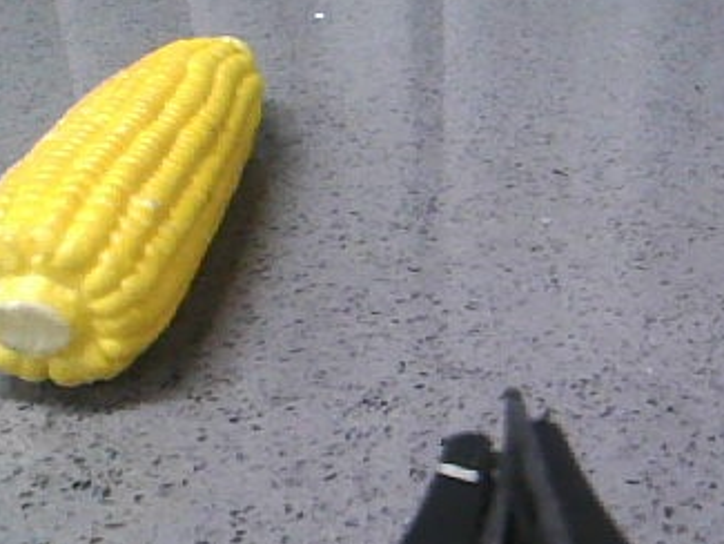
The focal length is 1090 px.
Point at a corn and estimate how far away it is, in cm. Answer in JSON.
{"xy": [74, 261], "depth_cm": 23.4}
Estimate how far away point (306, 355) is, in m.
0.268
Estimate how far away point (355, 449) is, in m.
0.238
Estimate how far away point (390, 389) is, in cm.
25.7
